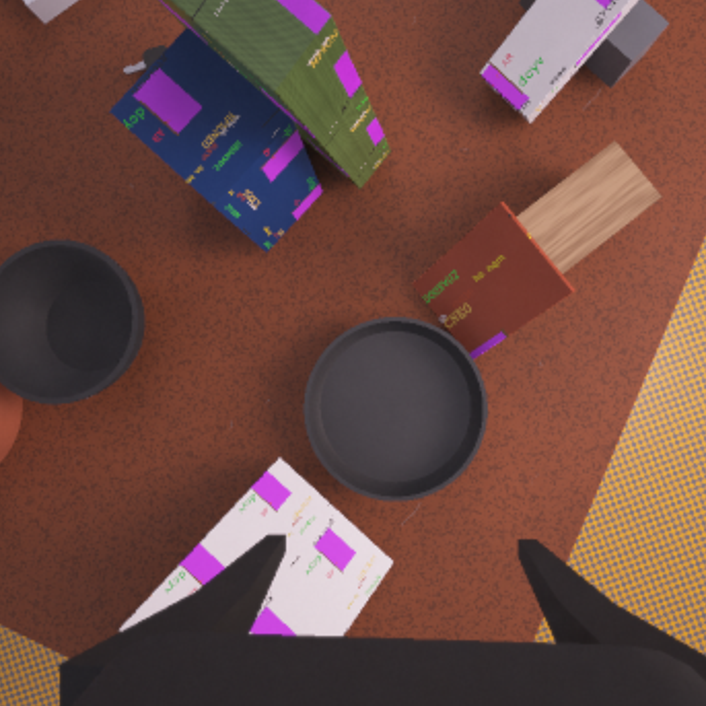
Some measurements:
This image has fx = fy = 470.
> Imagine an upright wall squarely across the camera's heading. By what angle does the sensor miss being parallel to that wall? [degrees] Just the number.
85
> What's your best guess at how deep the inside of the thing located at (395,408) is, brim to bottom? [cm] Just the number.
1.8
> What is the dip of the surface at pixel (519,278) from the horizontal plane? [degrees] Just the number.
40
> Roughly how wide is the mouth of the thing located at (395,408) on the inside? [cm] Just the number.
12.5
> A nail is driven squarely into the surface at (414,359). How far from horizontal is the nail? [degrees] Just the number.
90
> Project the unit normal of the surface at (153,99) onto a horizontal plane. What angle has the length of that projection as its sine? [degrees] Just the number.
0
